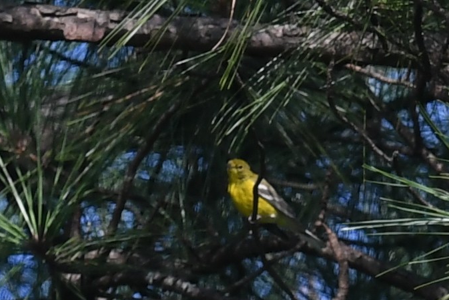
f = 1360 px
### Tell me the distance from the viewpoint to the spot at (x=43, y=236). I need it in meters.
1.25

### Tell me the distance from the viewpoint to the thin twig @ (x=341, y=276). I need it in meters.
1.27

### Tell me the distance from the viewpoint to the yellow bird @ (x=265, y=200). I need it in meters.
1.53

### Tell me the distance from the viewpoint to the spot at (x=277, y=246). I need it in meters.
1.44

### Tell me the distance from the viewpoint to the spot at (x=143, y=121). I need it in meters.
1.37

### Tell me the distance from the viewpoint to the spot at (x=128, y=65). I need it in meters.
1.40

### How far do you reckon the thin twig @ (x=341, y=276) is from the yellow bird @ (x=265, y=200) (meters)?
0.28

